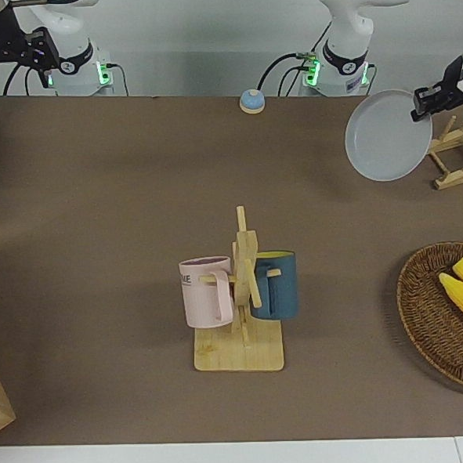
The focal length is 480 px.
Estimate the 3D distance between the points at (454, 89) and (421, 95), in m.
0.054
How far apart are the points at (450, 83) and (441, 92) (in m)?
0.025
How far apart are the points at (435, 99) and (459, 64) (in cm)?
7.7
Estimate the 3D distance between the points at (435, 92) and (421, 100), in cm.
2.8
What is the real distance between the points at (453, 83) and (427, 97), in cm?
5.2
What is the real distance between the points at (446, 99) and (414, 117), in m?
0.086
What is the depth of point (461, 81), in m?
0.738
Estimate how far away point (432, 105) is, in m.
0.876
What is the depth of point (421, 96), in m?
0.842
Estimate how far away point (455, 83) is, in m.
0.797
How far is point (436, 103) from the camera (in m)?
0.865
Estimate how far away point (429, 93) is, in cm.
83.9
